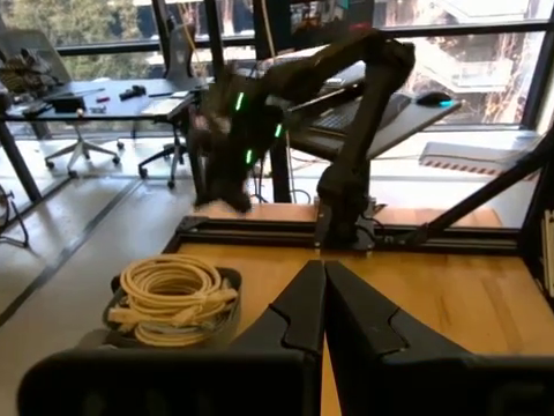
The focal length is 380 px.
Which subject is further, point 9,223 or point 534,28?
point 534,28

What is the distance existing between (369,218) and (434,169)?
2195 millimetres

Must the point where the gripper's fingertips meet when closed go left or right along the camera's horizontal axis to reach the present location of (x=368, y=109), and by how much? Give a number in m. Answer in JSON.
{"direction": "right", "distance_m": 0.160}

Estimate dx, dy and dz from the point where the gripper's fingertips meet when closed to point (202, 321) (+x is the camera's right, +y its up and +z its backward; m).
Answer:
(-0.122, -0.148, -0.442)

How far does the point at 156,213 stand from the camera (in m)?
2.508

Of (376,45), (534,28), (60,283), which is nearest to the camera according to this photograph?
(376,45)

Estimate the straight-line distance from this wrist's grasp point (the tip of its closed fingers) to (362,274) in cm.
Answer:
63.8

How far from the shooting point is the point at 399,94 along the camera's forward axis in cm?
138.0

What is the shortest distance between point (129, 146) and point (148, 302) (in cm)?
330.8

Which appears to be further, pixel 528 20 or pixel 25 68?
pixel 528 20

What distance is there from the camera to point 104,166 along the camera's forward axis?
10.468ft

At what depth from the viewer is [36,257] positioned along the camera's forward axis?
221.2 cm

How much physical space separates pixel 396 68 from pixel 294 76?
242 mm

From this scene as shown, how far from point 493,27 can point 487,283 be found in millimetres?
2987

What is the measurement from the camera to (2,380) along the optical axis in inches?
59.58

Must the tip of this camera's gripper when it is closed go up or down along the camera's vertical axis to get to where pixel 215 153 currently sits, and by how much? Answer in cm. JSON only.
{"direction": "up", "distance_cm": 9.9}

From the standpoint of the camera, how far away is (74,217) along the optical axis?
2555 millimetres

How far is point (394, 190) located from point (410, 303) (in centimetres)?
200.1

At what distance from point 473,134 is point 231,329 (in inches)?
127.90

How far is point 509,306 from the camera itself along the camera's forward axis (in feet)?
2.042

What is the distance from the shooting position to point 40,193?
284.2cm

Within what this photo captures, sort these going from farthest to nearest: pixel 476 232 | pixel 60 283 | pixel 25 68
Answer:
1. pixel 25 68
2. pixel 60 283
3. pixel 476 232

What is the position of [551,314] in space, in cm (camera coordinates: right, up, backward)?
(45.6, -17.8, -60.2)

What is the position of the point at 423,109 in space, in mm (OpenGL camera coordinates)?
(502, 339, -1271)

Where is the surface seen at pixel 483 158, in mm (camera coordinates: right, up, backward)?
(1579, 375, -2809)

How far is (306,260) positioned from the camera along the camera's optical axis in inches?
30.13
